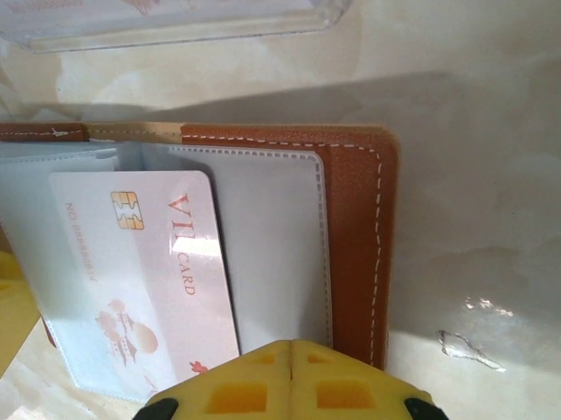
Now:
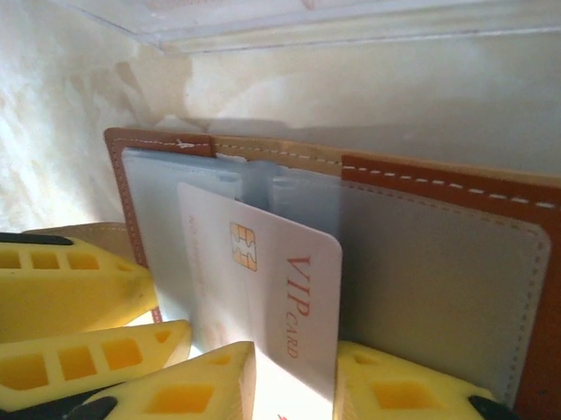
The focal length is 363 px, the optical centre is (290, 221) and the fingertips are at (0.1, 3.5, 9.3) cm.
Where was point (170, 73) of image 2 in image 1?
[42, 70]
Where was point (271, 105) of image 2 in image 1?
[133, 94]
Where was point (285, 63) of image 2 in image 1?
[139, 60]
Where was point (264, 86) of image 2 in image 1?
[125, 79]
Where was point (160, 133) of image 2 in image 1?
[35, 125]
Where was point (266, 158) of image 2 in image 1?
[131, 138]
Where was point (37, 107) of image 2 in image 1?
out of view
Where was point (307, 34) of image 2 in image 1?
[153, 36]
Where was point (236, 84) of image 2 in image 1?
[102, 78]
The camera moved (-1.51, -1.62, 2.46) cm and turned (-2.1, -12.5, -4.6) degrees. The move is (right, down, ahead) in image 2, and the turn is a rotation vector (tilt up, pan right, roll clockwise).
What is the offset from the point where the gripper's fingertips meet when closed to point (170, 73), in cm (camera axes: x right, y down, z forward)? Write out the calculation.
Match in image 1: (42, 70)
Lens distortion: small, but the point shifts too little to triangulate reliably
Estimated depth ≈ 10.7 cm
Right of the camera = (x - centre x) × depth / focal length = (170 - 290) × 10.7 / 363 = -3.5 cm
Down from the camera = (y - centre y) × depth / focal length = (73 - 221) × 10.7 / 363 = -4.4 cm
From the fingertips = (right, down, depth) - fingertips = (-3.5, -4.4, 10.7) - (0.1, 3.5, 9.3) = (-3.6, -7.9, 1.4) cm
Between the fingers? no
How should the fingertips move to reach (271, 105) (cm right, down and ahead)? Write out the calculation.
Match in image 1: (133, 94)
Lens distortion: small
Corrected for the turn = (133, 94) rotated by (2.1, 12.5, 4.6) degrees = (229, 79)
Parallax in x = 229 - 271 = -42 px
Pixels from centre = 229 - 290 = -61 px
Depth = (focal length × move right - pixels from centre × move ahead) / parallax = (363 × (-1.51) - (-61) × 2.46) / (-42) = (-548.13 - (-150.06)) / (-42) = -398.07 / (-42) = 9.5 cm
Right of the camera = (x - centre x) × depth / focal length = (271 - 290) × 9.5 / 363 = -0.5 cm
Down from the camera = (y - centre y) × depth / focal length = (105 - 221) × 9.5 / 363 = -3.0 cm
From the fingertips = (right, down, depth) - fingertips = (-0.5, -3.0, 9.5) - (0.1, 3.5, 9.3) = (-0.6, -6.5, 0.2) cm
Between the fingers? no
